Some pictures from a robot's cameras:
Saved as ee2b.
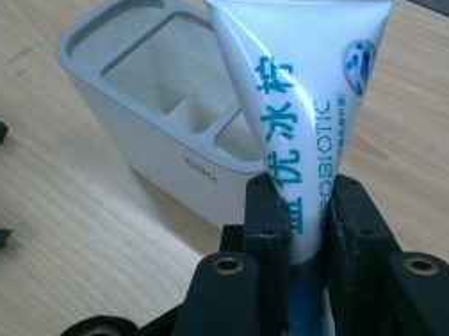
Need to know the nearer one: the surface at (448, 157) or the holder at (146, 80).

the holder at (146, 80)

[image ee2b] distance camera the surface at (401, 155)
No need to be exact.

12 inches

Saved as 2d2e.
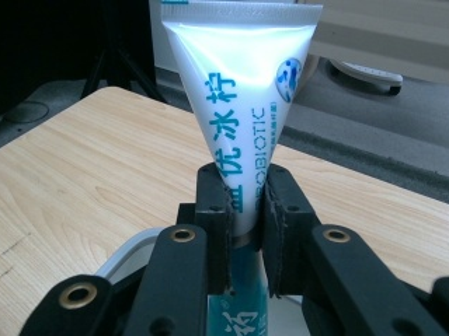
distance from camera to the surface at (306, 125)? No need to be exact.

58 inches

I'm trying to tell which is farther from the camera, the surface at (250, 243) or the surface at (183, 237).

the surface at (250, 243)

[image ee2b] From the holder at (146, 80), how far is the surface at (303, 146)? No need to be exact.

7 inches

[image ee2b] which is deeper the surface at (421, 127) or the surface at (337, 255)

the surface at (421, 127)

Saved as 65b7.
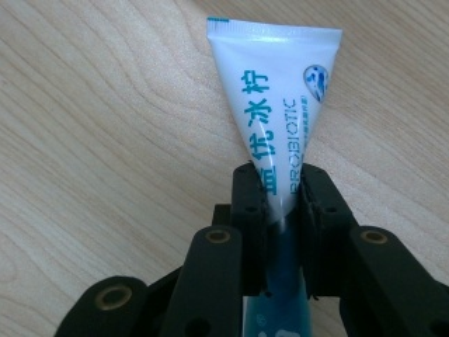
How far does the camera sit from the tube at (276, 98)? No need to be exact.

3 inches

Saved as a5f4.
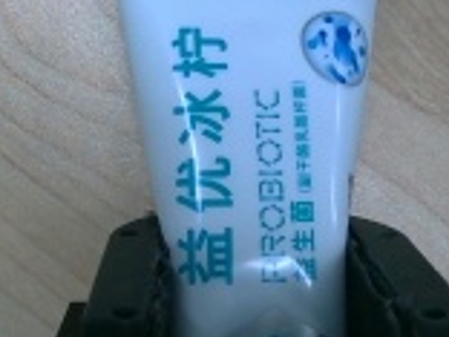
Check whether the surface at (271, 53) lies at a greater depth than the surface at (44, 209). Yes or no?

no

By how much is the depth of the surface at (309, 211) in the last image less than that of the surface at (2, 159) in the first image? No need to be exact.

10 inches

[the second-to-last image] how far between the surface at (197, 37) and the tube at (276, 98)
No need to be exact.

2 inches

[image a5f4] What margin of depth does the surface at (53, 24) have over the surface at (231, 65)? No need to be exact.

1 inch

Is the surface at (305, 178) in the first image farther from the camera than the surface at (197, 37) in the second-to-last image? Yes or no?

no

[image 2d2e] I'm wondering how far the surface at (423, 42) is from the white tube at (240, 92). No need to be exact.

50 inches

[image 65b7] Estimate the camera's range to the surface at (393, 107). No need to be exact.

5 inches

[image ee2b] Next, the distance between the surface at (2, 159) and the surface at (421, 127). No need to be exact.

14 inches

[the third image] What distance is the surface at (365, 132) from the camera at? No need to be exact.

5 inches

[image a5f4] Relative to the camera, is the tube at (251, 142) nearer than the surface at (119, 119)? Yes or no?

yes

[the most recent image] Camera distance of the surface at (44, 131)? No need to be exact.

4 inches

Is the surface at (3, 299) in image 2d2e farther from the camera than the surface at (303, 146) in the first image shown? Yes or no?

yes

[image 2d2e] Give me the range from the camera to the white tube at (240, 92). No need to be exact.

3 inches

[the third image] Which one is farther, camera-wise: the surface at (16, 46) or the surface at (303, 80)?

the surface at (16, 46)

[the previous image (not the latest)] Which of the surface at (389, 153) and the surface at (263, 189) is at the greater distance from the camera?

the surface at (389, 153)

